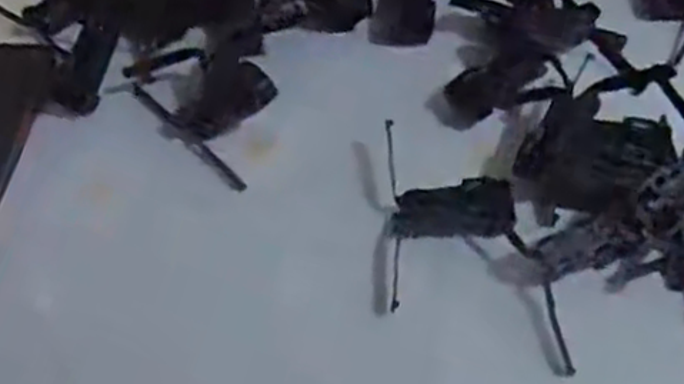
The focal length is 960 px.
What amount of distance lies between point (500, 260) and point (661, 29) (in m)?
0.150

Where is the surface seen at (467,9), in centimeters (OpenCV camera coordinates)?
(6.2, -9.0, 47.4)

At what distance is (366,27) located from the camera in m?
0.469

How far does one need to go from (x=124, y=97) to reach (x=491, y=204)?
18.0 cm

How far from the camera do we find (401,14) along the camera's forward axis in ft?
1.527

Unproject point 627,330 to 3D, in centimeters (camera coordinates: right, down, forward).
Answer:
(10.5, 5.1, 35.9)

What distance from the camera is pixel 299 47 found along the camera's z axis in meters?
0.459

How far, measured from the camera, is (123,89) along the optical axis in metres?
0.450

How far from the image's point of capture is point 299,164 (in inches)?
16.79

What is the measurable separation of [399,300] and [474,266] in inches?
1.39

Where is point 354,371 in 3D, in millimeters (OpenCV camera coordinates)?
(5, 66, 354)

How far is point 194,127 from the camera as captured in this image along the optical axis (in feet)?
1.420

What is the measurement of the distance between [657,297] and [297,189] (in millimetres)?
152

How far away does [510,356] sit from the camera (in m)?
0.359

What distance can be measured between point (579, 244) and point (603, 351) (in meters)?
0.042

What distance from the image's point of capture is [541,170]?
1.324 feet

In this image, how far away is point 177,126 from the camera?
43.3cm
